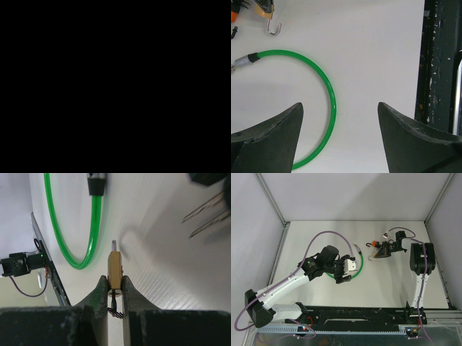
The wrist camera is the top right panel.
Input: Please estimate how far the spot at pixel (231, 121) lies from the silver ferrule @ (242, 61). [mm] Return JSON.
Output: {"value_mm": 158}
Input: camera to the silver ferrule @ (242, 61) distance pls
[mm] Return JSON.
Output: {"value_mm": 364}
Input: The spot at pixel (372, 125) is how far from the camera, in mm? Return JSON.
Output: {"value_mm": 336}
